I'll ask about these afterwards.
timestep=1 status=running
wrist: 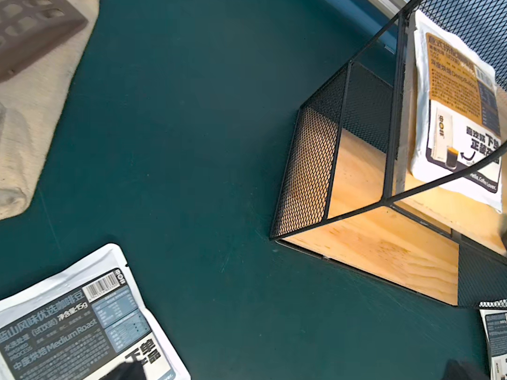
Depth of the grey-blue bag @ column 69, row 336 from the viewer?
~239 mm
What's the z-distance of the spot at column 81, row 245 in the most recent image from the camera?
~259 mm
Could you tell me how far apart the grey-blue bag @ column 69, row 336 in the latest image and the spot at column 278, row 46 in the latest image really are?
~327 mm
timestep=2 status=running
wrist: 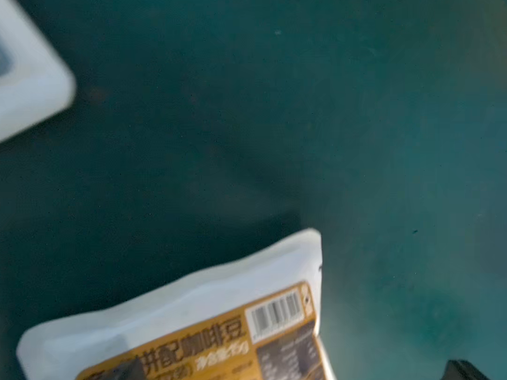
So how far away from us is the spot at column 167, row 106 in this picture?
~103 mm
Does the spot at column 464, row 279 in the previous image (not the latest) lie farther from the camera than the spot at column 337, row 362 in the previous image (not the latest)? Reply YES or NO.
YES
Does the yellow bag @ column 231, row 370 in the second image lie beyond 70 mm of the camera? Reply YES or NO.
YES
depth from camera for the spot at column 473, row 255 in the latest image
~172 mm
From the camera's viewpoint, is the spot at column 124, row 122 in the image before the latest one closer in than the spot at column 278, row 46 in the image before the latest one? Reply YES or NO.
YES
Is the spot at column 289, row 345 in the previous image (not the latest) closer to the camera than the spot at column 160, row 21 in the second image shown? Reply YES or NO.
NO
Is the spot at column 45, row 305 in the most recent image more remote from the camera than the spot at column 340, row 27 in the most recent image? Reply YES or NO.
NO
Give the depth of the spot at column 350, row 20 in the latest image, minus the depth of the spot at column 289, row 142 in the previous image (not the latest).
-227 mm
